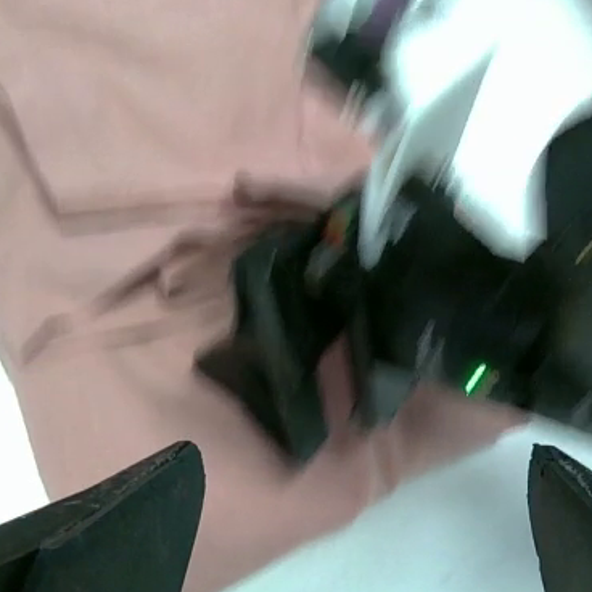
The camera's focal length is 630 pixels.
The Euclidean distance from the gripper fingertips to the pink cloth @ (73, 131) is 24.2 cm.
